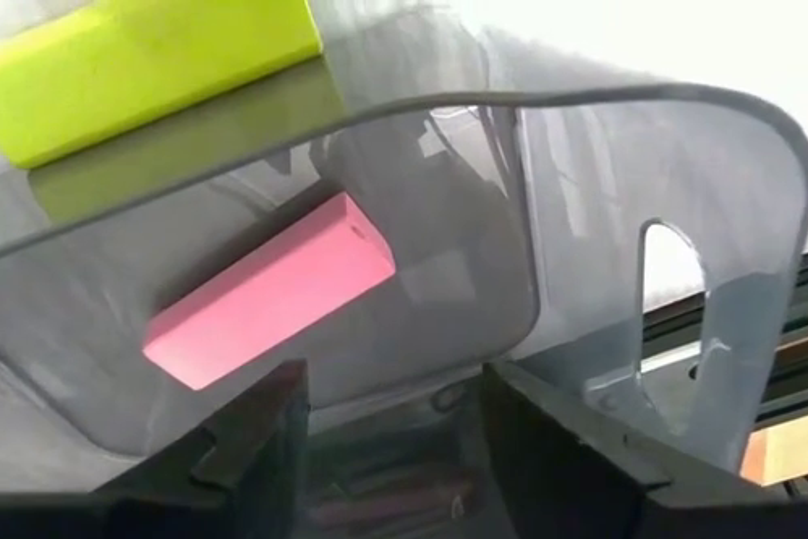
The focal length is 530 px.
The pink block @ (269, 292): how far in front of the fingers, along the direction the hand points (centimeters)? A rough figure will do.
5 cm

can u tell if the pink block @ (269, 292) is left or right of gripper
left

Give the two-axis move, ignoring depth, that centers the gripper on the lime block @ (128, 67). (in centimeters) A rough figure will do.
6 cm to the left / 6 cm up

Tell me whether the jaws would still fall short of the lime block @ (128, 67) once pushed 1 cm along their axis. Yes or no?
yes

